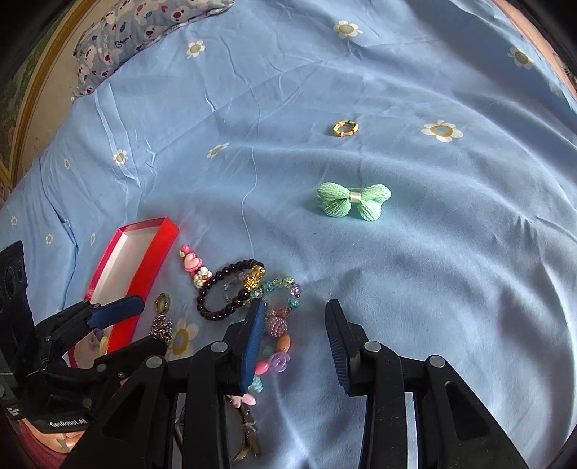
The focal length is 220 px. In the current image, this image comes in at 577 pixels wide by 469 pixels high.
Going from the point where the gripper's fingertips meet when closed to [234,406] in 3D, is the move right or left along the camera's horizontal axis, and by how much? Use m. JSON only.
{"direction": "left", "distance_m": 0.036}

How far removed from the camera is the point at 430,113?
0.194m

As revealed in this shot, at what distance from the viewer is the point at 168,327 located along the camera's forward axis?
0.183 meters

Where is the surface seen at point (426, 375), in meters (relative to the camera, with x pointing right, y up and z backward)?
(0.049, -0.047, -0.060)

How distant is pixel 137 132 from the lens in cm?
39.7

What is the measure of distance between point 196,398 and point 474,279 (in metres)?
0.139

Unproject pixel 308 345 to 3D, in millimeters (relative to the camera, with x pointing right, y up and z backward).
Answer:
(9, -57, -120)

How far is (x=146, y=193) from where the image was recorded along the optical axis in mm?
428

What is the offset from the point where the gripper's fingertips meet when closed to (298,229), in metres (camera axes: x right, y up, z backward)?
(0.003, 0.050, -0.031)

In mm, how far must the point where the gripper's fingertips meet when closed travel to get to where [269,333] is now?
23

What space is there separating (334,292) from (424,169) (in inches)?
4.56

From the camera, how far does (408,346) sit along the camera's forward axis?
9.4cm

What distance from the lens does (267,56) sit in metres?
0.303

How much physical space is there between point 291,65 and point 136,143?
41.0 centimetres

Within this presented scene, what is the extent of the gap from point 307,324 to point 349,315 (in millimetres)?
26

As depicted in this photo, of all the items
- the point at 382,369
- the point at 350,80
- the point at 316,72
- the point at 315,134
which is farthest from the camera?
the point at 316,72

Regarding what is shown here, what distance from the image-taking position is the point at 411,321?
0.329ft

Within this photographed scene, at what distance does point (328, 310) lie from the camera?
0.111 m

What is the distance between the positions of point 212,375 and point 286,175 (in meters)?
0.186

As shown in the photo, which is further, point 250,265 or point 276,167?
point 276,167

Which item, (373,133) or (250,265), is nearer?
(250,265)

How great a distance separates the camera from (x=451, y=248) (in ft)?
0.352

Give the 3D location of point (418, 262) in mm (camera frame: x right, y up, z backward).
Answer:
(72, -9, -114)

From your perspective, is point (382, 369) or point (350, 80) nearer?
point (382, 369)

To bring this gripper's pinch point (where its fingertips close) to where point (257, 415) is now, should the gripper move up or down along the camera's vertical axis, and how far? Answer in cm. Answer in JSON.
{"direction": "down", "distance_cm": 6.3}

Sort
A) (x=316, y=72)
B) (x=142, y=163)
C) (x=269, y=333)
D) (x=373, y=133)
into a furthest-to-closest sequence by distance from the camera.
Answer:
1. (x=142, y=163)
2. (x=316, y=72)
3. (x=373, y=133)
4. (x=269, y=333)
